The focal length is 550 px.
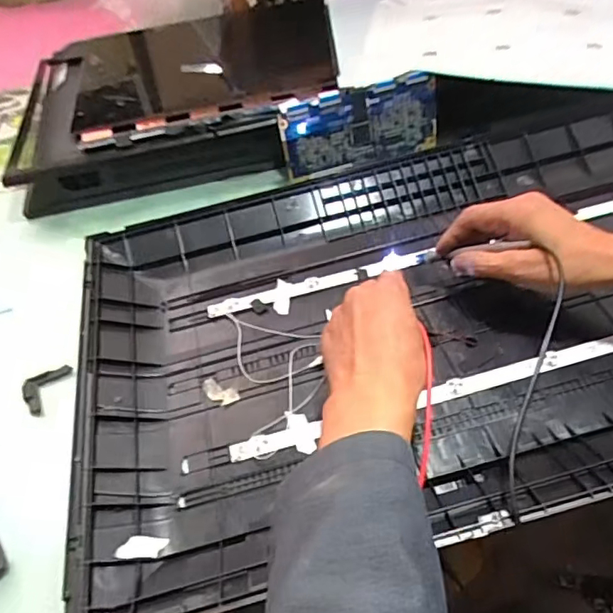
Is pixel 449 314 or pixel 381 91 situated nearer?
pixel 449 314

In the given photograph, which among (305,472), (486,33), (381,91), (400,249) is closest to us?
(305,472)

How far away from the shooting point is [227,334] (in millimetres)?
536

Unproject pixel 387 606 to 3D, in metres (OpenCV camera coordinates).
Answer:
(0.036, 0.133, 0.243)

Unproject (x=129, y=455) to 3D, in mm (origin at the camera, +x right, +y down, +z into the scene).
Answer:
(-142, 119, 439)

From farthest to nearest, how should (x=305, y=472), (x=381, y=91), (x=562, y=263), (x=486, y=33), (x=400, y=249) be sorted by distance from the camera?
(x=486, y=33) → (x=381, y=91) → (x=400, y=249) → (x=562, y=263) → (x=305, y=472)

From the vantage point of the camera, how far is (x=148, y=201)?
0.719 meters

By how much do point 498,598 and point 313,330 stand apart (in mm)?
386

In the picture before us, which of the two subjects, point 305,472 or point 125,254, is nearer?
point 305,472

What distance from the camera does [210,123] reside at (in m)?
0.687

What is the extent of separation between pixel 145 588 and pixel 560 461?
30.5 centimetres

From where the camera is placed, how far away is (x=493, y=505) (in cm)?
37.5

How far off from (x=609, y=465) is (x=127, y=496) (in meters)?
0.355

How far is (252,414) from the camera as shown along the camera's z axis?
1.544 ft

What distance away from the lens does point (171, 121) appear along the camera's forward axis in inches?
27.49

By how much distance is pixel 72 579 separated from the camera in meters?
0.367

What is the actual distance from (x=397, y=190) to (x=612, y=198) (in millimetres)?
227

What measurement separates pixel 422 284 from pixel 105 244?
344 millimetres

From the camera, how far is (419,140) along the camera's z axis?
2.314 feet

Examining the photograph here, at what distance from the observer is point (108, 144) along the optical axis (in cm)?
67.8

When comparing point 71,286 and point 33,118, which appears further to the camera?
point 33,118

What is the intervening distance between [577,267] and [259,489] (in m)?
0.306

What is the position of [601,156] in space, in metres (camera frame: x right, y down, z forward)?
(0.340, -0.173, 0.631)
